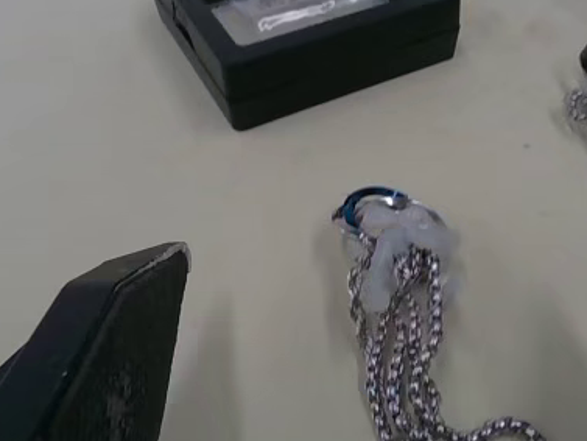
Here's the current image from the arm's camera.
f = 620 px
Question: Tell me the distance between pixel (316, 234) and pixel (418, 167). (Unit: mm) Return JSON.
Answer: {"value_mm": 31}

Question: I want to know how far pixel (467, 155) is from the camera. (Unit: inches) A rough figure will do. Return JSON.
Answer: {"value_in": 6}

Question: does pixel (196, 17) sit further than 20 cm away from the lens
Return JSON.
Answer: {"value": false}

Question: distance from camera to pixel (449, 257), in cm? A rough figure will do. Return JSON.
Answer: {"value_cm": 11}

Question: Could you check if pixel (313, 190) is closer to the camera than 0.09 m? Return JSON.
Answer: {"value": false}

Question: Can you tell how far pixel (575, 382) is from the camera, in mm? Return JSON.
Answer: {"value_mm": 103}

